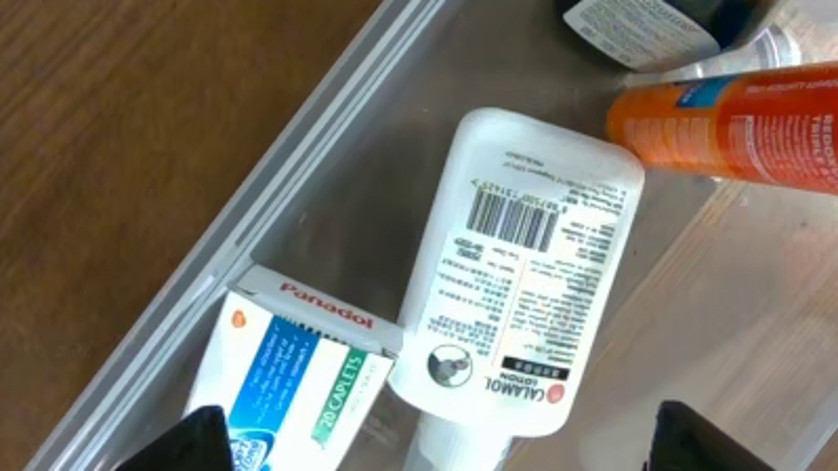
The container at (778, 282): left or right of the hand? right
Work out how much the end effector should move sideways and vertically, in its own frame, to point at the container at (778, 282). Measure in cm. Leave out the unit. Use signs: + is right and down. [12, 7]
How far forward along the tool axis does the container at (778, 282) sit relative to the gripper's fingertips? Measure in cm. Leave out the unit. 14
